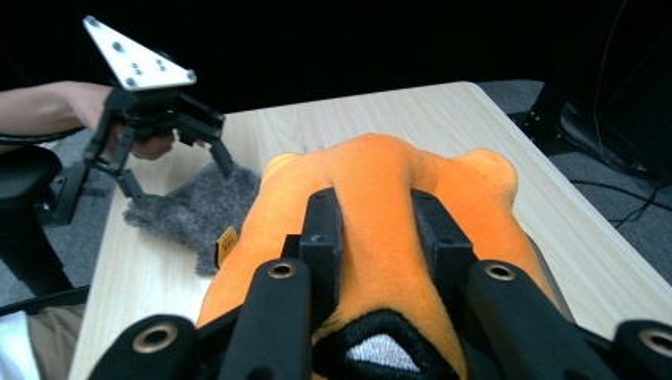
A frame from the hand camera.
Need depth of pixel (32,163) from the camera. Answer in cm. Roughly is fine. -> about 41cm
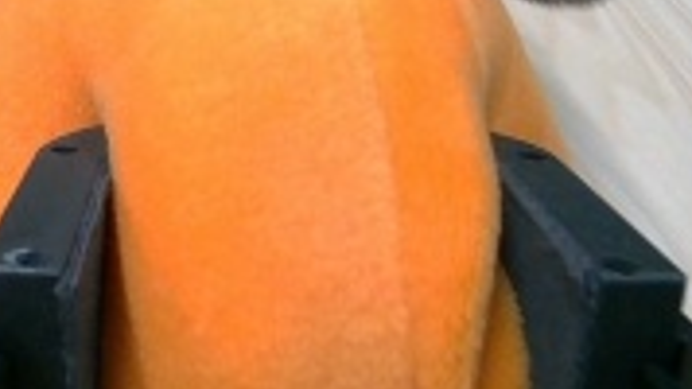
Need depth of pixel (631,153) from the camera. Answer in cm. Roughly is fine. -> about 26cm
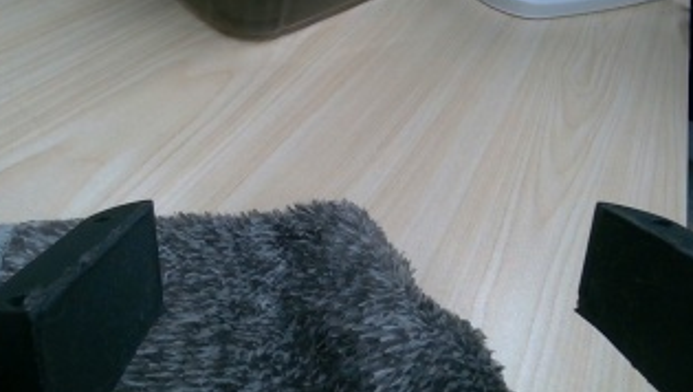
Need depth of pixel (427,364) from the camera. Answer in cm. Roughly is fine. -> about 11cm
